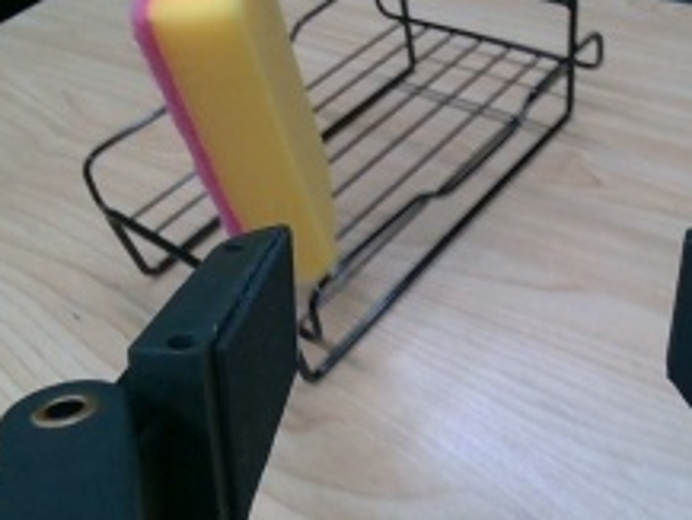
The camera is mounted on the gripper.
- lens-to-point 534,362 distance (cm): 25
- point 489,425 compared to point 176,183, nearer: point 489,425
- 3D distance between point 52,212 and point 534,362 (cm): 27
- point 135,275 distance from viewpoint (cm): 34
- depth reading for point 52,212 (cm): 39
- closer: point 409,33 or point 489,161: point 489,161
